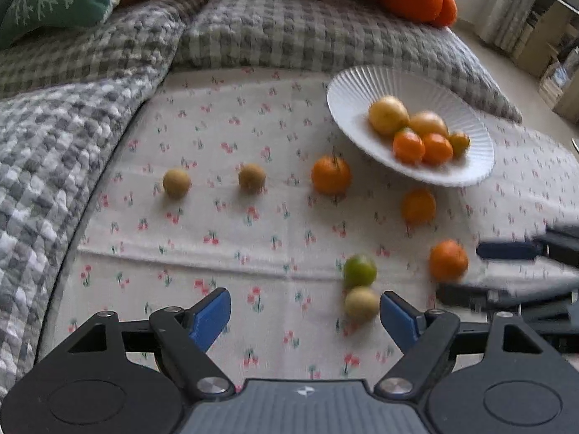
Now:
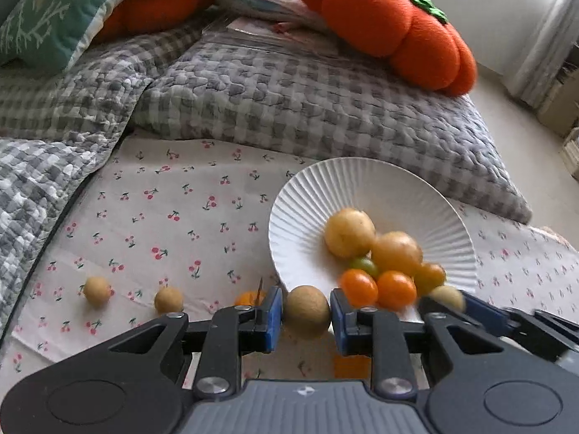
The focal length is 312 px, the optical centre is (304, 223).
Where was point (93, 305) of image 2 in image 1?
[173, 197]
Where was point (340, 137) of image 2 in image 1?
[359, 57]
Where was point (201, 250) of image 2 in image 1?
[267, 142]
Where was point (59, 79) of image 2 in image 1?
[90, 34]
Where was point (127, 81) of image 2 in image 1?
[166, 25]
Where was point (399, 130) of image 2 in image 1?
[405, 49]
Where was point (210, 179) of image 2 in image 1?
[258, 92]
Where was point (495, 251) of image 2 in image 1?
[498, 140]
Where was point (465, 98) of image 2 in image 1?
[449, 30]
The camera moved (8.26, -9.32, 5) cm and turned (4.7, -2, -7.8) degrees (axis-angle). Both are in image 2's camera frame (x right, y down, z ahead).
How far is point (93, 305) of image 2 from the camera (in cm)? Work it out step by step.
In image 1: (173, 197)
Lens distortion: too large to triangulate
Estimated depth ≈ 23.3 cm
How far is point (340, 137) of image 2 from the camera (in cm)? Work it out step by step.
In image 1: (359, 57)
Lens distortion: too large to triangulate
Estimated depth ≈ 37.2 cm
